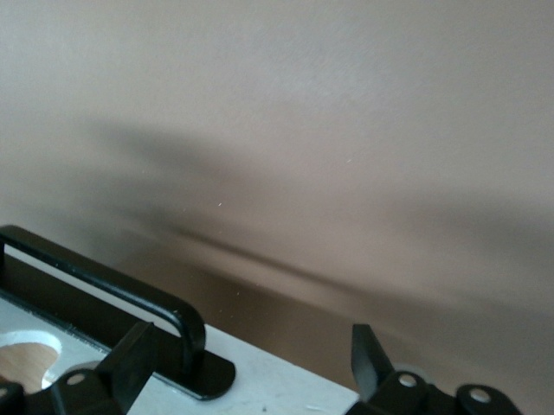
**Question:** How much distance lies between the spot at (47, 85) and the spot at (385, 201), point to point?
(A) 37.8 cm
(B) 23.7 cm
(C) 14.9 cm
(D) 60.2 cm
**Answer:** (A)

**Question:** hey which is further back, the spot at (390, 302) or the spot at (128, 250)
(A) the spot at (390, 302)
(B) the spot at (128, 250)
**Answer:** (B)

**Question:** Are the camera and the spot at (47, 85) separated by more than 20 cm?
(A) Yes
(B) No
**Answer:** (A)

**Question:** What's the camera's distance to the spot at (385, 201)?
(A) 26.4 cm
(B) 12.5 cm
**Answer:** (A)

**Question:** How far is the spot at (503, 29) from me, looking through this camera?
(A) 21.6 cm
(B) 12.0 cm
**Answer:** (A)

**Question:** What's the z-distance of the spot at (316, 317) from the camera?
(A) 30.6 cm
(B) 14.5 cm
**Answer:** (A)

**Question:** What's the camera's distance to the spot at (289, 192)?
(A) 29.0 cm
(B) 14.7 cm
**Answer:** (A)

